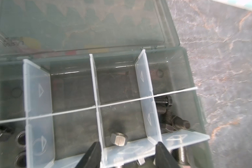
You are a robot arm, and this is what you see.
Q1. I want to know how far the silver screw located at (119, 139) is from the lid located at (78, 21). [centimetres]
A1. roughly 20.5 centimetres

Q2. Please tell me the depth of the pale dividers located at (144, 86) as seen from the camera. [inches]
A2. Maybe 6.6 inches.

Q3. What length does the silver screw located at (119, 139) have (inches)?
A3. 1.0 inches, roughly.

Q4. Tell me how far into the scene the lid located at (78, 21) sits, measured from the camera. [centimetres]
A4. About 20.4 centimetres from the camera.

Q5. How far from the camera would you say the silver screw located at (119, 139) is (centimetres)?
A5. I'd say 16.0 centimetres.

